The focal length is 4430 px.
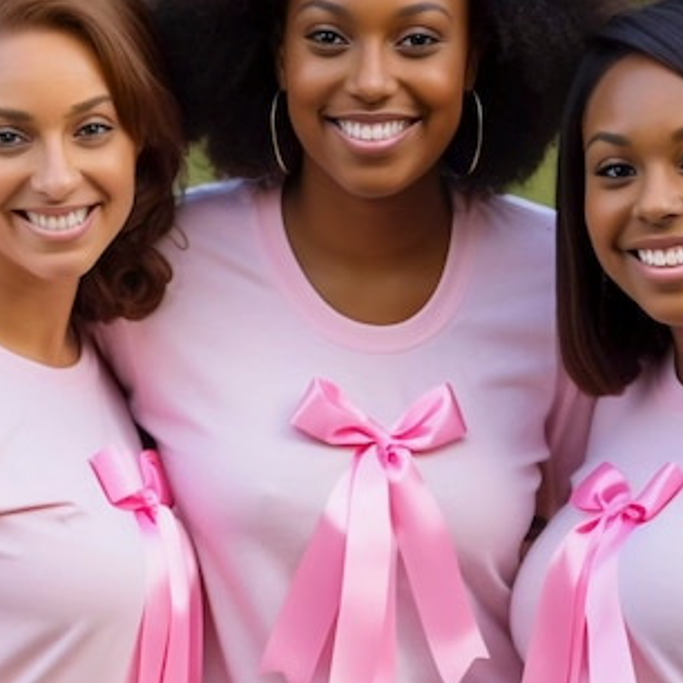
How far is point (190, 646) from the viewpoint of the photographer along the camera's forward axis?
19.8 feet

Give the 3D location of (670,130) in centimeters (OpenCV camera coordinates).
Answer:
(44, -28, 588)

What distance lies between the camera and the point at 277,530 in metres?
6.06

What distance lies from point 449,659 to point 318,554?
0.23m

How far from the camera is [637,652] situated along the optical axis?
571 centimetres

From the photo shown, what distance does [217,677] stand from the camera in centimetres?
620

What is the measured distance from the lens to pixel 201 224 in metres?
6.60

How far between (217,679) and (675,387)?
76 centimetres

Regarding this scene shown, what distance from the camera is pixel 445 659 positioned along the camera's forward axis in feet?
19.8

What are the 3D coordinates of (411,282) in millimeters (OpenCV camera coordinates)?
(104, -87, 6521)

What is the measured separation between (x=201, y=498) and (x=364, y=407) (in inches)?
10.9

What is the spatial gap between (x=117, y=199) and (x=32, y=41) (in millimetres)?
256

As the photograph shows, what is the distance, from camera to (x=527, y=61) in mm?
6513

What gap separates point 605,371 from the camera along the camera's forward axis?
6.26 metres

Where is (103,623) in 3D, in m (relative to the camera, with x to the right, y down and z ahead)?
(-0.31, 0.37, 5.73)

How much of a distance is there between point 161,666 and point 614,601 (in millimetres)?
618

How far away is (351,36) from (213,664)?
2.97 feet

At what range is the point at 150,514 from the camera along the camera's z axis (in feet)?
19.7
